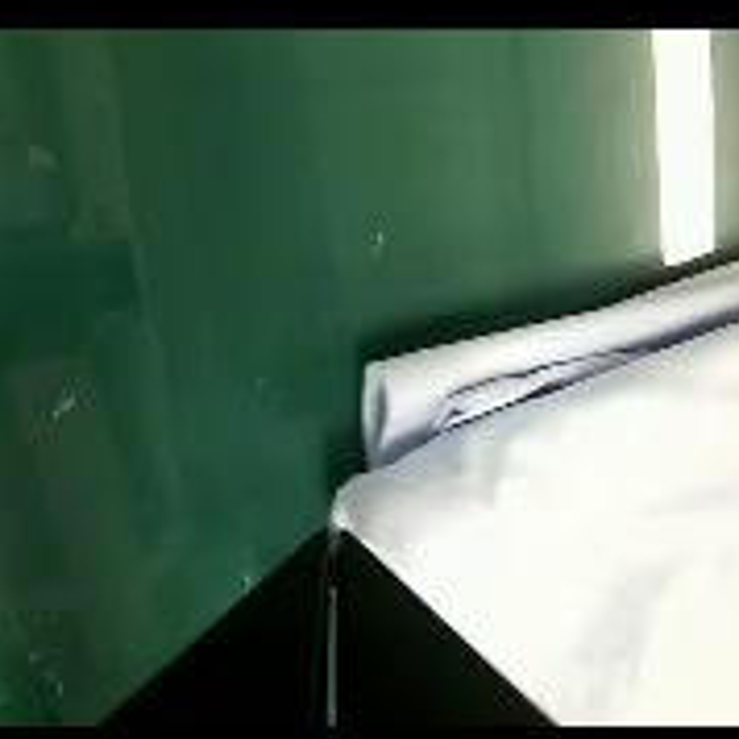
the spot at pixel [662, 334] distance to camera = 13 inches
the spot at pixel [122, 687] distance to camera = 12 inches
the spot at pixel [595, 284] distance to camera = 13 inches
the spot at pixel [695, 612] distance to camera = 14 inches
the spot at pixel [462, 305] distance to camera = 12 inches
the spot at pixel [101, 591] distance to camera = 11 inches
